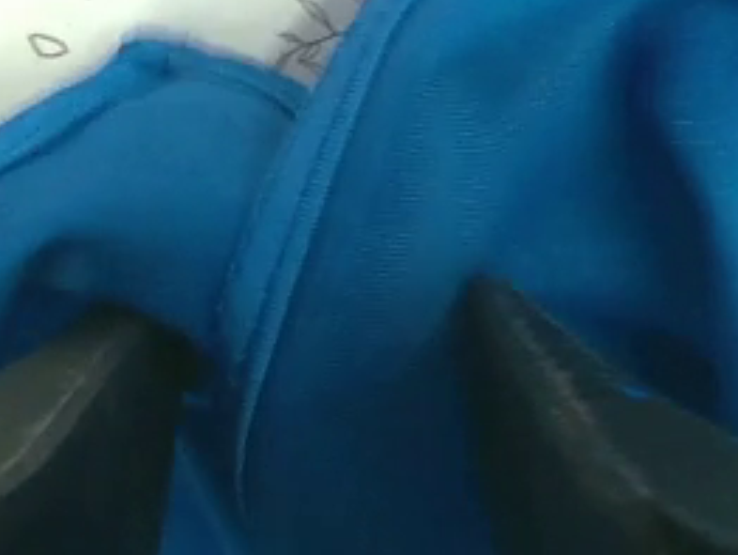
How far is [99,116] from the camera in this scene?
148 millimetres

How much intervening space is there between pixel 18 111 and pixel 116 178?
0.092ft

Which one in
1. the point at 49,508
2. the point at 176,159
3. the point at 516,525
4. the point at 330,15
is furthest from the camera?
the point at 330,15

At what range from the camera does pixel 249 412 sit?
132mm

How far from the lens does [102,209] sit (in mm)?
133

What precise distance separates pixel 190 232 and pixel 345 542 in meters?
0.045

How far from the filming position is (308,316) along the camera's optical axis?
5.11 inches

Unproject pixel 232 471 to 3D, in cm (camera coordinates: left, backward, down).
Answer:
(1.7, -13.6, 2.3)

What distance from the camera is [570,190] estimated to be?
0.143 metres

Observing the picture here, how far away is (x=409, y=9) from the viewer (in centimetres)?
13.0

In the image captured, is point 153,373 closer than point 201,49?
Yes

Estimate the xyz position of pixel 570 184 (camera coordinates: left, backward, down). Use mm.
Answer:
(-26, -143, -12)

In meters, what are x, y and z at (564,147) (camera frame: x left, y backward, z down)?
(-0.025, -0.140, -0.017)

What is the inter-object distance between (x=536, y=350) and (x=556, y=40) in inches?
1.64

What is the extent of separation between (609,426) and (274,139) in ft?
0.220

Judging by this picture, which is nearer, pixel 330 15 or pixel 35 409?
pixel 35 409

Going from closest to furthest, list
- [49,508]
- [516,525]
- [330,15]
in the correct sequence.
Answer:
1. [49,508]
2. [516,525]
3. [330,15]

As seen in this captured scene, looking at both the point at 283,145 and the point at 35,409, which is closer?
the point at 35,409

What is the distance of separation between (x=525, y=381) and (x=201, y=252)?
4.4 centimetres

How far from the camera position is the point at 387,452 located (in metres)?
0.143

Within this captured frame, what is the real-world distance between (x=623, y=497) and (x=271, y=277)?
0.059 metres

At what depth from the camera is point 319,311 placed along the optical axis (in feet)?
0.428

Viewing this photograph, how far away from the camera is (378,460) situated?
14.3 centimetres
